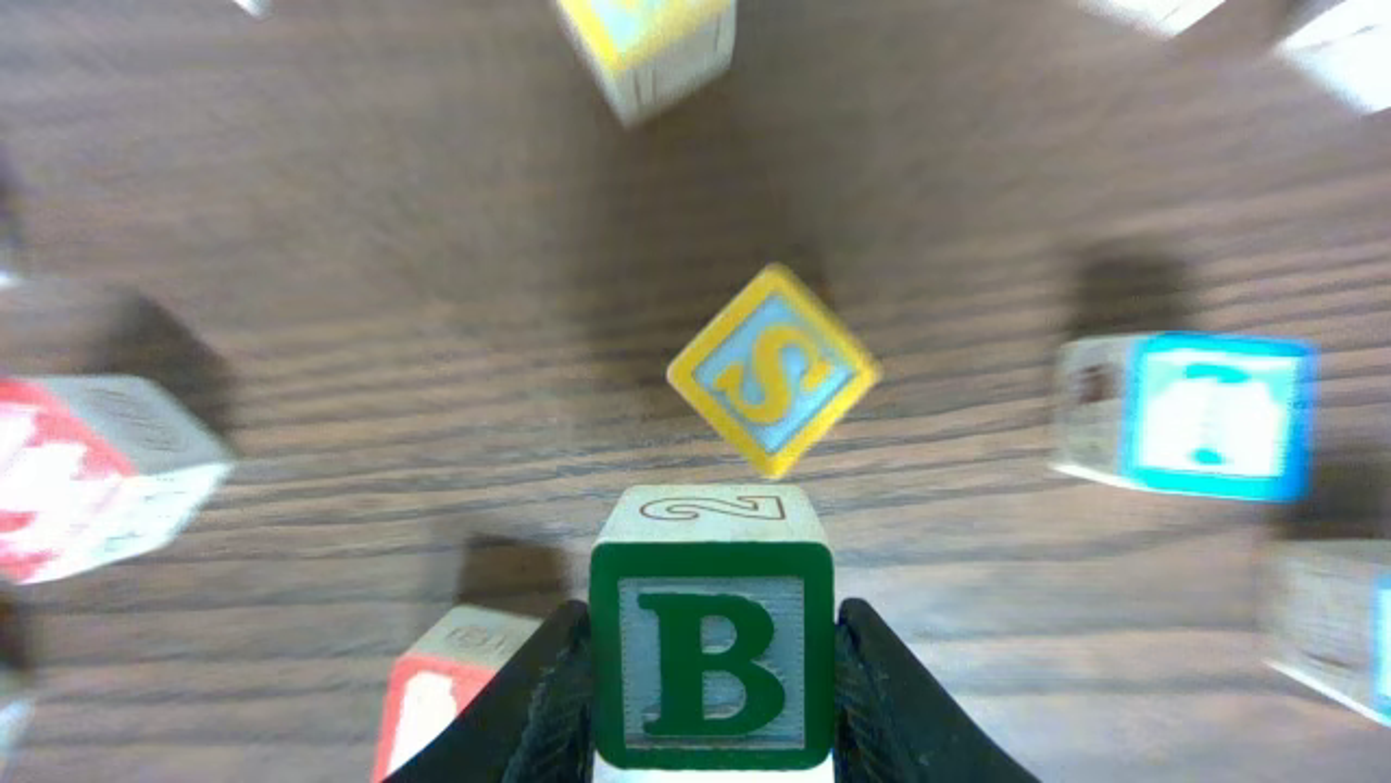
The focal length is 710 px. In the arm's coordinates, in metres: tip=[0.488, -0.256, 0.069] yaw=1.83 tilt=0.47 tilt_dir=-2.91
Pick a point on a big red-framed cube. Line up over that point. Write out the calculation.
Big red-framed cube: at (450, 662)
Spot straight below the gripper: (693, 641)
Gap right in the picture ≈ -0.047 m
Gap up in the picture ≈ -0.018 m
Picture right, in the arm's axes = (cos(yaw), sin(yaw)) = (cos(1.83), sin(1.83)) = (-0.256, 0.967)
Picture up, in the arm's axes = (-sin(yaw), cos(yaw)) = (-0.967, -0.256)
Move = gap right × picture right + gap up × picture up = -0.047 × (-0.256, 0.967) + (-0.018) × (-0.967, -0.256) = (0.029, -0.041) m
Goal = tip + move = (0.488, -0.256) + (0.029, -0.041) = (0.517, -0.297) m
Length of the move = √(0.029² + (-0.041)²) = 0.050 m
Lined up before the move (within 0.02 m)? 0.050 ≥ 0.02, so no
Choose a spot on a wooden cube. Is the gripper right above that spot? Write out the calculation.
Wooden cube: at (711, 599)
Spot straight below the gripper: (693, 641)
Gap right in the picture ≈ 0.002 m
Gap up in the picture ≈ 0.010 m
Picture right, in the arm's axes = (cos(yaw), sin(yaw)) = (cos(1.83), sin(1.83)) = (-0.256, 0.967)
Picture up, in the arm's axes = (-sin(yaw), cos(yaw)) = (-0.967, -0.256)
Move = gap right × picture right + gap up × picture up = 0.002 × (-0.256, 0.967) + 0.010 × (-0.967, -0.256) = (-0.010, -0.001) m
Goal = tip + move = (0.488, -0.256) + (-0.010, -0.001) = (0.478, -0.257) m
Length of the move = √((-0.010)² + (-0.001)²) = 0.010 m
Lined up (within 0.02 m)? 0.010 < 0.02, so yes
